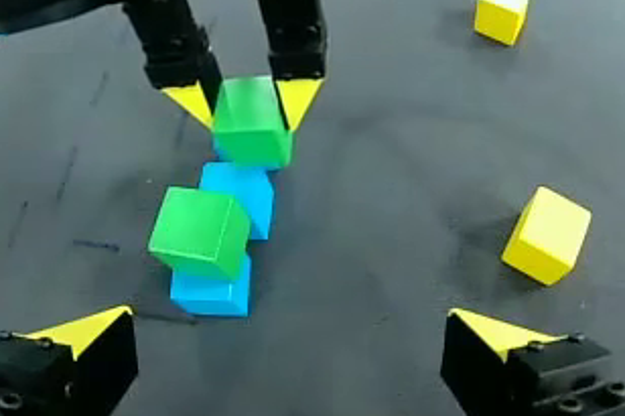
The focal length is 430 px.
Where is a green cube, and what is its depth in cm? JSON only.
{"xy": [252, 134], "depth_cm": 18.2}
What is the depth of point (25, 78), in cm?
34.7
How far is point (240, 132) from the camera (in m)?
0.18
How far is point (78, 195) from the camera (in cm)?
25.9
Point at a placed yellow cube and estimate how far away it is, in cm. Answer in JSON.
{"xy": [504, 3], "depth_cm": 23.7}
